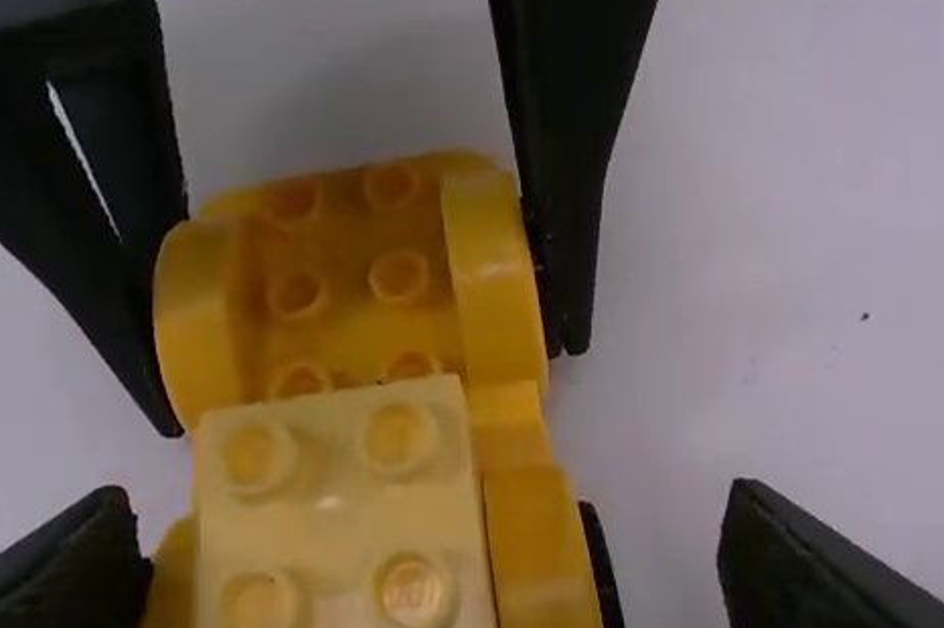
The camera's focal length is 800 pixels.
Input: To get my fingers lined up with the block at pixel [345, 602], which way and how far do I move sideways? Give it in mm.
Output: 9 left
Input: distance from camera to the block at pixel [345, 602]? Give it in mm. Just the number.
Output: 84
